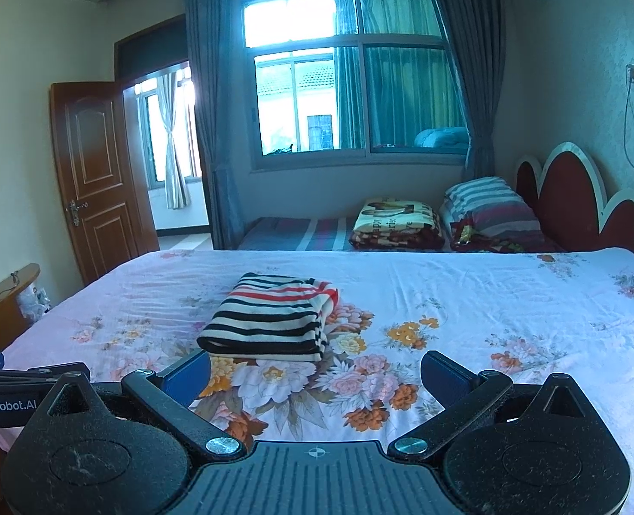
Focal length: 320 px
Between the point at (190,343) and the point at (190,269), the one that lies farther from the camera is the point at (190,269).
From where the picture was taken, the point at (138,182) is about 2.51 m away.
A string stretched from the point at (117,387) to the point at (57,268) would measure 2.48 m.
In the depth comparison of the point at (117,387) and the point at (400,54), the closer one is the point at (117,387).
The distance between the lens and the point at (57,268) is 1.76 m.
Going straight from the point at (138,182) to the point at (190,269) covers 2.15 m.
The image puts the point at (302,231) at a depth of 2.08 m.
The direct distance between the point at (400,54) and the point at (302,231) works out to 1.65 m.
